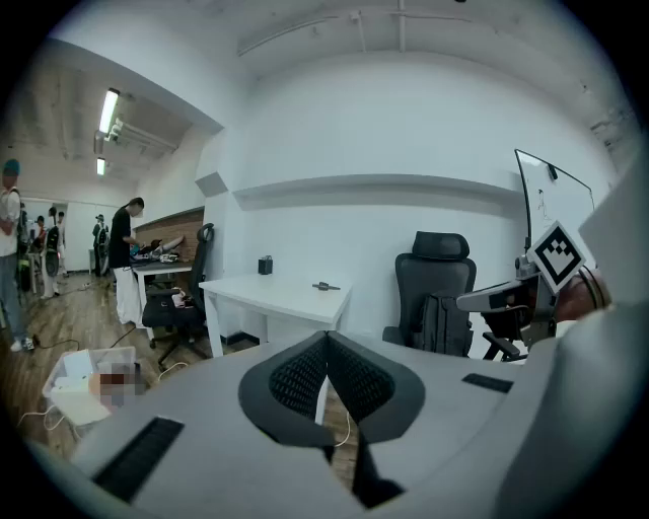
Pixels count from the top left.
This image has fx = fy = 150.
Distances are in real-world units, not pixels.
### Based on this photo, what's the distance between pixel <260, 330> and pixel <453, 229>?
1987 mm

### Tell me: pixel <418, 297> or pixel <240, 308>, which is nearer the camera?
pixel <418, 297>

### Check which of pixel <260, 330> and pixel <316, 204> is farther from the camera.
pixel <260, 330>

### Pixel <454, 320> vs pixel <397, 157>, which is nearer the lens?
pixel <454, 320>

### Please tell me the depth of pixel <453, 229> as seen from the camera.
928 mm

### How far apart are pixel <316, 204> and pixel <240, 308> in real space, point to point?
1391 mm

